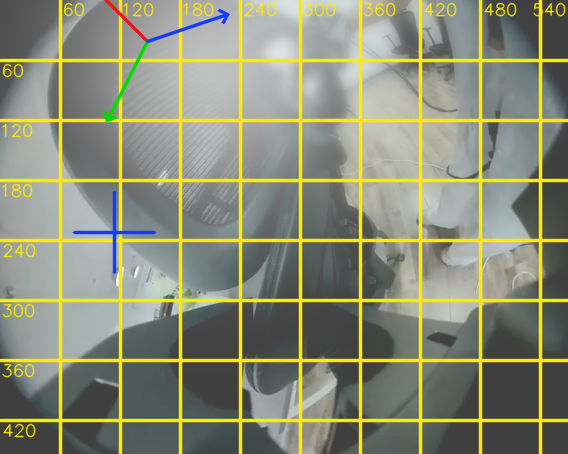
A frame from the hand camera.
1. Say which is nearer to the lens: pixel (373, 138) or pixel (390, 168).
Of pixel (390, 168) and pixel (373, 138), the one nearer the lens is pixel (390, 168).
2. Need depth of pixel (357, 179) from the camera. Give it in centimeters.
Seen from the camera, pixel (357, 179) lies at a depth of 123.1 centimetres.
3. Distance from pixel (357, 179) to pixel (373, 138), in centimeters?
From pixel (373, 138) to pixel (357, 179) it is 61.0 centimetres.
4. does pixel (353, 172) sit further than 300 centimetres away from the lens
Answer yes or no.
No.
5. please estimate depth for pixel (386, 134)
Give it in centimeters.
The camera sees pixel (386, 134) at a depth of 114.1 centimetres.
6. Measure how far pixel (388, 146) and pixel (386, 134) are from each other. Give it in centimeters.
The direct distance between pixel (388, 146) and pixel (386, 134) works out to 21.9 centimetres.
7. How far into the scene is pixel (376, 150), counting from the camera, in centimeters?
The depth of pixel (376, 150) is 118.2 centimetres.
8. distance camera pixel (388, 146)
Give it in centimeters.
The picture puts pixel (388, 146) at a depth of 107.6 centimetres.
